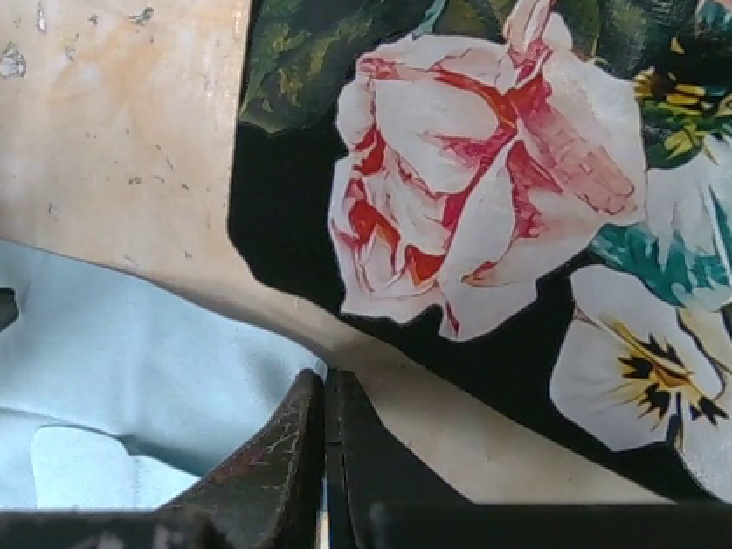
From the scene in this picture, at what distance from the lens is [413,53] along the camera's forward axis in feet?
0.373

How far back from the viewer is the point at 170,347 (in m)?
0.166

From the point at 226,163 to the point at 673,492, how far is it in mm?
110

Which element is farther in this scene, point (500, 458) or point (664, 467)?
point (500, 458)

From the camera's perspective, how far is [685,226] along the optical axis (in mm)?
102

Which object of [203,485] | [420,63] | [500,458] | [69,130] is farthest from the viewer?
[69,130]

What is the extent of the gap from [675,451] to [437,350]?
39 millimetres

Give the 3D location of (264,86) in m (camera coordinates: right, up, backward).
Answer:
(-0.019, 0.036, -0.132)

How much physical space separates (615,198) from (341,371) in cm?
6.7

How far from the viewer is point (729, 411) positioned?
0.328ft

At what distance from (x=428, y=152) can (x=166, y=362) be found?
90 millimetres

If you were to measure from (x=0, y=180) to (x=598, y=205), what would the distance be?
154 mm

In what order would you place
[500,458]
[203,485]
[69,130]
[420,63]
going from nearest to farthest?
[203,485], [420,63], [500,458], [69,130]

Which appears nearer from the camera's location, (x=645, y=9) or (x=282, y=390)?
(x=645, y=9)

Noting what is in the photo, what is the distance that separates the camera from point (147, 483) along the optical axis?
0.568 feet

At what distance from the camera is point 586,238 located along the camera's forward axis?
0.106 metres

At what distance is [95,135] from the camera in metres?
0.167

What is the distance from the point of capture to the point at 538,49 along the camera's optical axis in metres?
0.107

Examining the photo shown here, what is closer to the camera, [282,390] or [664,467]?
[664,467]

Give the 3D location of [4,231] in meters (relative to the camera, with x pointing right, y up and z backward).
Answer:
(-0.099, 0.012, -0.183)

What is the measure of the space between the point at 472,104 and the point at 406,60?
0.54 inches

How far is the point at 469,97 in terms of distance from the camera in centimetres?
11.1

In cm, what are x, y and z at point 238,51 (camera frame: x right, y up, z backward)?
(-2.8, 4.8, -14.9)
